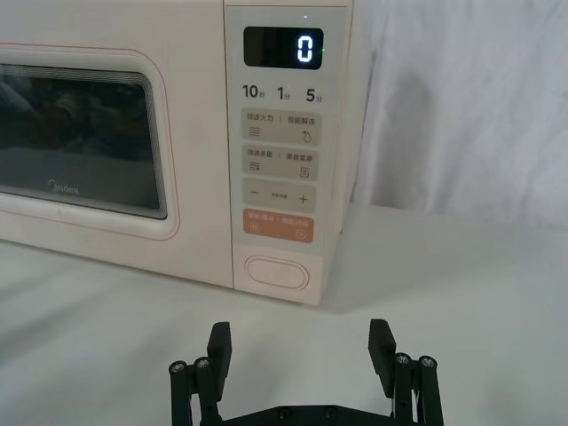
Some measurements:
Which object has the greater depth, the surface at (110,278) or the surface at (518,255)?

In this photo, of the surface at (110,278) and the surface at (518,255), the more distant one is the surface at (518,255).

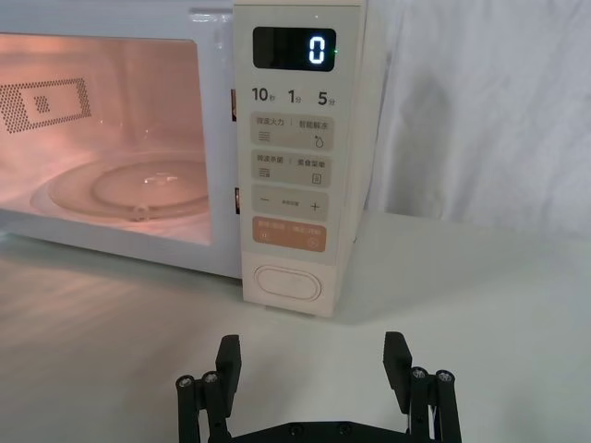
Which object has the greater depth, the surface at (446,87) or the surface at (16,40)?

In this photo, of the surface at (446,87) and the surface at (16,40), the more distant one is the surface at (446,87).

